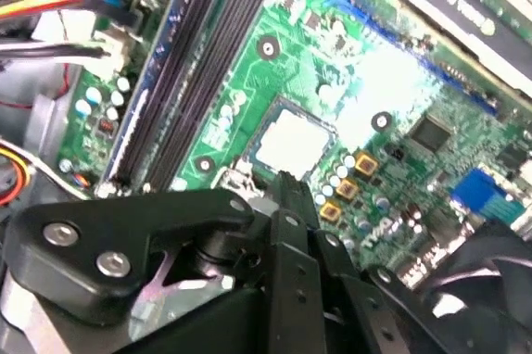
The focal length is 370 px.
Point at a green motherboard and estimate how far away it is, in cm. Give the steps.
Pixel: (384, 122)
Endpoints: (228, 72), (530, 194)
Apparent span = √((530 − 228)² + (194 − 72)²) = 326 px
Physical span ≈ 18.5 cm
Distance from the camera = focal length × physical span / apparent span = 370 × 18.5 / 326 = 21.0 cm
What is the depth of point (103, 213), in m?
0.084
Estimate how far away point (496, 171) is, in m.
0.222
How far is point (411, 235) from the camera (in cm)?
25.0
